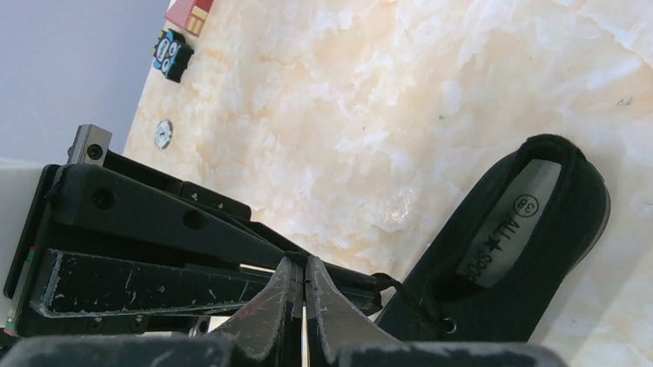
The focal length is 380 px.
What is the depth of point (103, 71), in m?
0.563
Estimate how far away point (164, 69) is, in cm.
48.7
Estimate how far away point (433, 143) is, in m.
0.268
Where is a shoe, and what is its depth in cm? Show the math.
Position in the image: (535, 191)
Endpoints: (451, 216), (553, 294)
Apparent size = √((553 − 451)² + (294 − 216)²) = 128 px
Actual size ≈ 6.3 cm
Depth = focal length × actual size ÷ apparent size = 380 × 6.3 ÷ 128 = 18.7 cm
